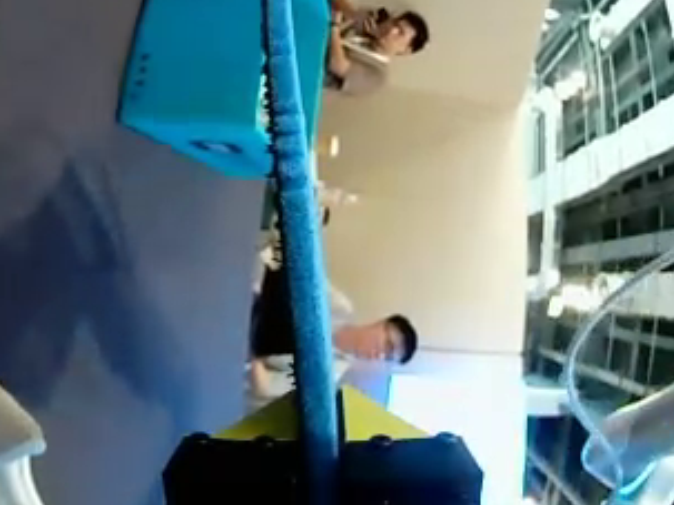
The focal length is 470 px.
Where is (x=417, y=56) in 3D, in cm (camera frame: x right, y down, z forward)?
(47.0, -112.4, 252.8)

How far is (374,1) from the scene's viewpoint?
228.4 centimetres

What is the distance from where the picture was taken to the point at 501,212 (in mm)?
2503

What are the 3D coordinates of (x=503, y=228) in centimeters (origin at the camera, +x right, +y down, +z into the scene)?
(92.0, -12.3, 248.3)

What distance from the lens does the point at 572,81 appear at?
20.436 feet

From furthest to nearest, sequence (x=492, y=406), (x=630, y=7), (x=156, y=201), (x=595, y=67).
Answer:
(x=595, y=67), (x=630, y=7), (x=492, y=406), (x=156, y=201)

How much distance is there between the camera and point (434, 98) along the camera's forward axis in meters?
2.646

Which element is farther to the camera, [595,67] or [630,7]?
[595,67]

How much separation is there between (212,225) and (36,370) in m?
0.438

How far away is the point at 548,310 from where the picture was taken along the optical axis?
660.7 centimetres

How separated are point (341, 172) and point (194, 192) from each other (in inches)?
75.65

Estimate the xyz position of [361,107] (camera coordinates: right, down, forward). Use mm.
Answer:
(142, -825, 2604)

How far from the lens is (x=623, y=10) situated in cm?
497.5

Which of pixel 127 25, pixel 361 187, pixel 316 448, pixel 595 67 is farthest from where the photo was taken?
pixel 595 67

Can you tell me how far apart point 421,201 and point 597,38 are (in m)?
5.456

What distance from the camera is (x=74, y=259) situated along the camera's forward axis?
0.364 metres

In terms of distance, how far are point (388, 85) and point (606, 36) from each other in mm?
5098

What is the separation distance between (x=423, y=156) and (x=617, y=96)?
4.879m

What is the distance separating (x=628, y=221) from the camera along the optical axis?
5.394 metres

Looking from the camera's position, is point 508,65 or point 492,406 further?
point 508,65

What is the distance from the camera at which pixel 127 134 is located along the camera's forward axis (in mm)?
423

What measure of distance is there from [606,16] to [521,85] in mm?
4641

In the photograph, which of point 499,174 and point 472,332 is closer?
point 472,332
